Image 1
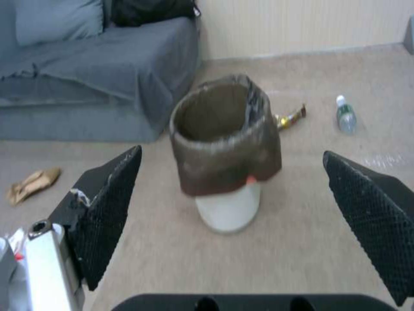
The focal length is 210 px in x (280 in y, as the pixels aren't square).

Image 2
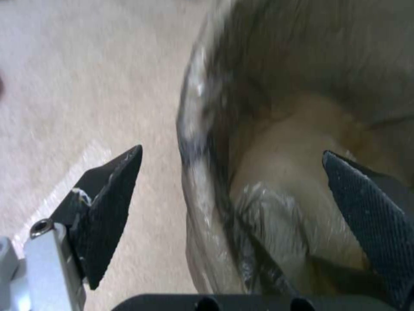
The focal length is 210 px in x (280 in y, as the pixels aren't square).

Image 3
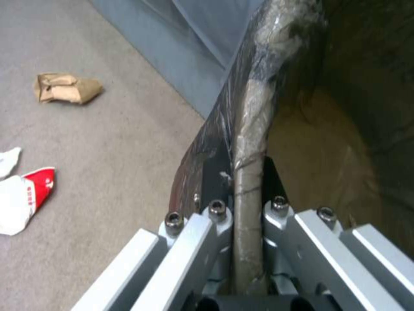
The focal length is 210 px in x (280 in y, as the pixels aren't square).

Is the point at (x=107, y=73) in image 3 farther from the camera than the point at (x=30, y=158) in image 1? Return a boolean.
false
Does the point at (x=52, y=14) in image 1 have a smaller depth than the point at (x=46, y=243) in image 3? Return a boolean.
false
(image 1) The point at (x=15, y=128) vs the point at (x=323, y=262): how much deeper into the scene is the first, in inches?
29.3 inches
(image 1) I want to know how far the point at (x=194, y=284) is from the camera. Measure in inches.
21.5 inches
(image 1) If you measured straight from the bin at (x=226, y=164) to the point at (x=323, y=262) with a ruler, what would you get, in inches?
11.9 inches
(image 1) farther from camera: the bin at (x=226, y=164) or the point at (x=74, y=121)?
the point at (x=74, y=121)
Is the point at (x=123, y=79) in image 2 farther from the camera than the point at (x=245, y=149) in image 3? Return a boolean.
true
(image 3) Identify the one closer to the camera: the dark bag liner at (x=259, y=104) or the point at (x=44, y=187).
the dark bag liner at (x=259, y=104)
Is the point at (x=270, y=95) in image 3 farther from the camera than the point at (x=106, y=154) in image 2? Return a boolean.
false
